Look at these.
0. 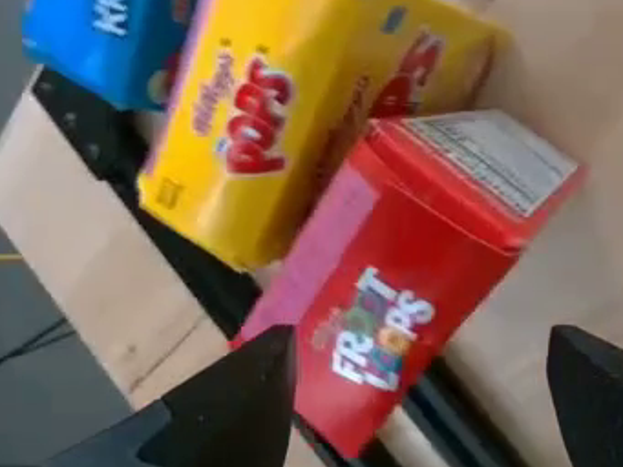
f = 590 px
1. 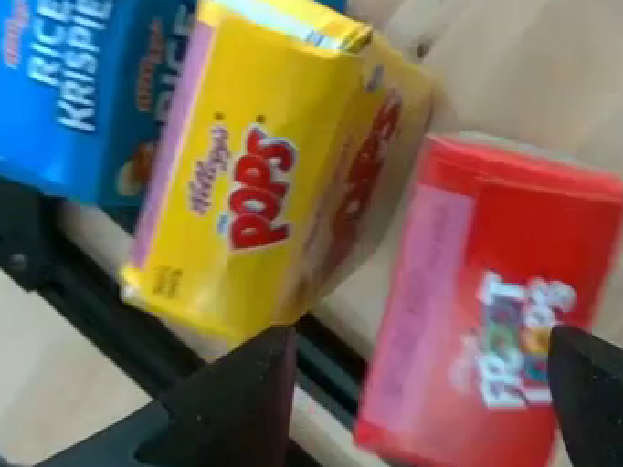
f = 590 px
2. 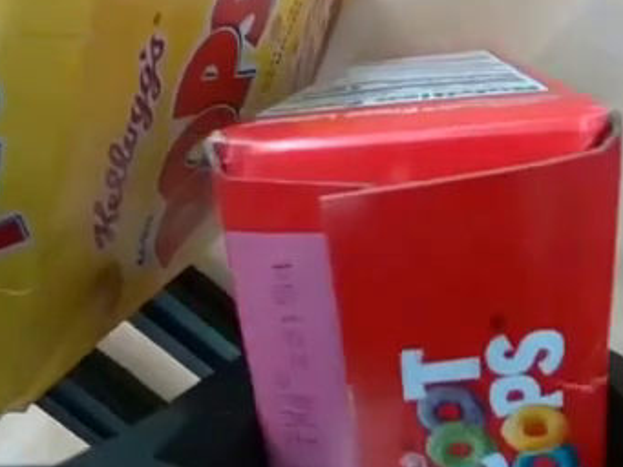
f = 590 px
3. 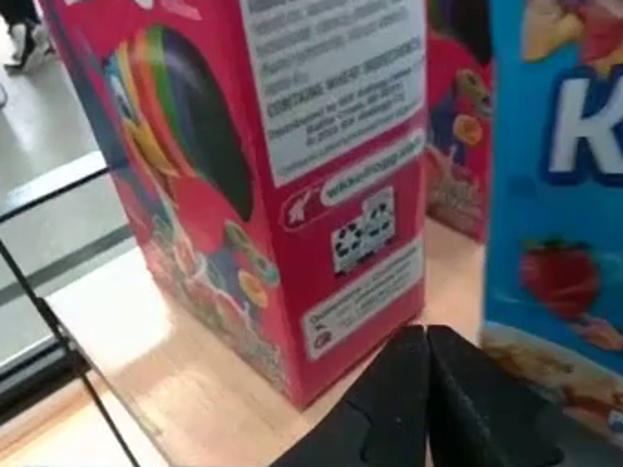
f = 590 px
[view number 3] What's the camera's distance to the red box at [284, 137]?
The distance from the camera to the red box at [284, 137] is 9 cm.
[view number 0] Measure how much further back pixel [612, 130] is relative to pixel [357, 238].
Along the optical axis, pixel [612, 130] lies beyond pixel [357, 238] by 8 cm.
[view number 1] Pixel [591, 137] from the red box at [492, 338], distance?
A string stretched from pixel [591, 137] to the red box at [492, 338] would measure 13 cm.
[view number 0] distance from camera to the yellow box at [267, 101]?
The yellow box at [267, 101] has a depth from the camera of 13 cm.
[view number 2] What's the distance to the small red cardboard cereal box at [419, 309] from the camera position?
Looking through the camera, the small red cardboard cereal box at [419, 309] is about 6 cm away.
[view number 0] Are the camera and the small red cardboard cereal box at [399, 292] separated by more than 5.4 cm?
yes
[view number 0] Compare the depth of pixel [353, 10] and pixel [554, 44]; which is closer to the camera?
Out of pixel [353, 10] and pixel [554, 44], closest to the camera is pixel [353, 10].
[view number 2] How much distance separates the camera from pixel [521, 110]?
By my estimate, pixel [521, 110] is 6 cm from the camera.
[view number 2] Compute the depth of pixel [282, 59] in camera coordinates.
The estimated depth of pixel [282, 59] from the camera is 13 cm.
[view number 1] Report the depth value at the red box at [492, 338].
Relative to the camera, the red box at [492, 338] sits at a depth of 12 cm.
